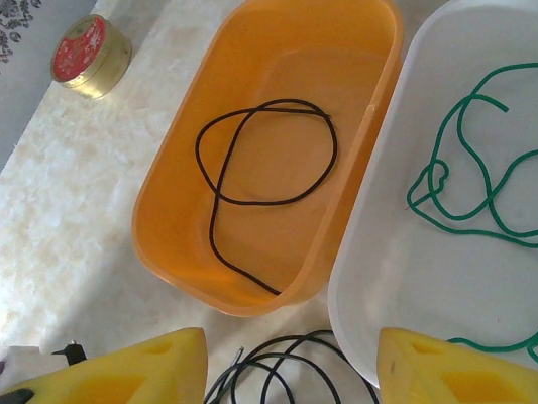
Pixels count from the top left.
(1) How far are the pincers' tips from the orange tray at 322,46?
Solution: 31.2 cm
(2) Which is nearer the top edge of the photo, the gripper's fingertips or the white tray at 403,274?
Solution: the white tray at 403,274
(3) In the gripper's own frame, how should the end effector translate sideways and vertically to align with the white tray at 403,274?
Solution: 7.7 cm to the right / 9.0 cm down
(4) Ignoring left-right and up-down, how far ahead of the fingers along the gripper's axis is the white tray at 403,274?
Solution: 15.0 cm
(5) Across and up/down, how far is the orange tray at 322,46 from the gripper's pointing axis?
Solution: 3.0 cm to the right / 4.0 cm up
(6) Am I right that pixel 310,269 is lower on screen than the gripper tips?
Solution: no
